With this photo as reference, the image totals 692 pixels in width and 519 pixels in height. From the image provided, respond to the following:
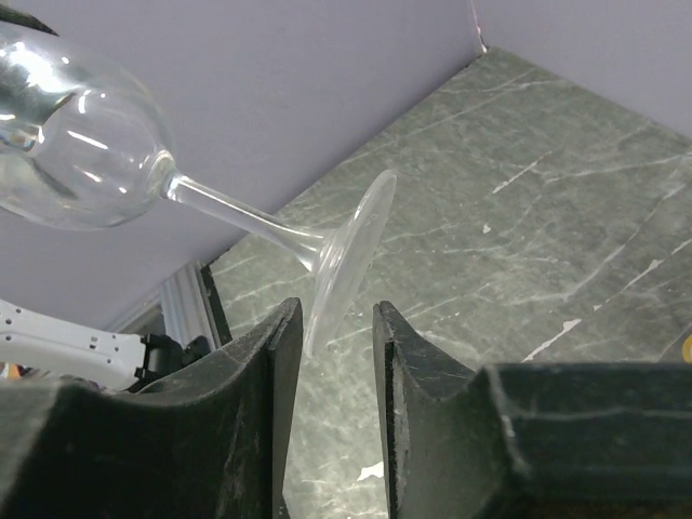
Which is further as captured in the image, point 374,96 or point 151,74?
point 374,96

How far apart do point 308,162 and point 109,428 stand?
83.7 centimetres

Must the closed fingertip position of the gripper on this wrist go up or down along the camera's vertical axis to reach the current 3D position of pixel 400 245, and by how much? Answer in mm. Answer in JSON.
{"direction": "up", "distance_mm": 33}

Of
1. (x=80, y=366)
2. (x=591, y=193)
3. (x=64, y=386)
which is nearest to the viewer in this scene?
(x=64, y=386)

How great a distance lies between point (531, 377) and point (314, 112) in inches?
31.49

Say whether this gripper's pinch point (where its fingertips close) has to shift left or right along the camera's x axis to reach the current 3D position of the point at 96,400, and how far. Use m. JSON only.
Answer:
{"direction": "left", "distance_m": 0.017}

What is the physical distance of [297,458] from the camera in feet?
1.84

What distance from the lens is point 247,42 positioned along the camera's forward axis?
2.154ft

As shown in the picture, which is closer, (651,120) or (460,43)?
(651,120)

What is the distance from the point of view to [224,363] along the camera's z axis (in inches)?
3.38

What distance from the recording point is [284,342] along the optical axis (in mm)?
100

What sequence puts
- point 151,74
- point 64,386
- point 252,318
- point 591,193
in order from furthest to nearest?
point 252,318
point 151,74
point 591,193
point 64,386

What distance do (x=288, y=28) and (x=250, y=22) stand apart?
6.0cm

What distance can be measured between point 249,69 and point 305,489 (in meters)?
0.63

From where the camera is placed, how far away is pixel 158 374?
57.4 centimetres

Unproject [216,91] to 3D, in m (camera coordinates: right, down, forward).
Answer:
(-0.222, -0.267, 0.683)

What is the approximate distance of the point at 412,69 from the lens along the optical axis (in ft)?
2.67

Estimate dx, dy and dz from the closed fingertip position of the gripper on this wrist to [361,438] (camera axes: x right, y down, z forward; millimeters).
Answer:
(13, 215, 390)

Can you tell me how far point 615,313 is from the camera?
0.48 meters

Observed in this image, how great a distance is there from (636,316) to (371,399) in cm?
33.0

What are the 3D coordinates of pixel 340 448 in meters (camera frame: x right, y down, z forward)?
(-0.018, 0.247, 0.545)

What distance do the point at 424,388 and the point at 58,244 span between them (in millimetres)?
846

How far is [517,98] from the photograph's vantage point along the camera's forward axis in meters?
0.71

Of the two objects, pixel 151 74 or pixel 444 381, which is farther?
pixel 151 74

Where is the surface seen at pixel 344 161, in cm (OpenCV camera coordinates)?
(-1.9, -18.4, 82.8)

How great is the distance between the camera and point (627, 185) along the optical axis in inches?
21.80

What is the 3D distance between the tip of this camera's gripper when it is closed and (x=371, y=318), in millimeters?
479
